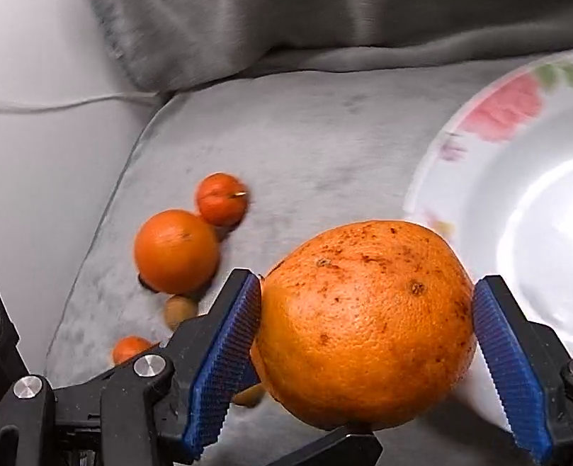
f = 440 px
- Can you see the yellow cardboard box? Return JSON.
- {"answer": false}
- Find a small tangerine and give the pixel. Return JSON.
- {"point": [219, 200]}
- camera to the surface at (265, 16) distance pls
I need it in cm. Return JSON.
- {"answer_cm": 31.6}
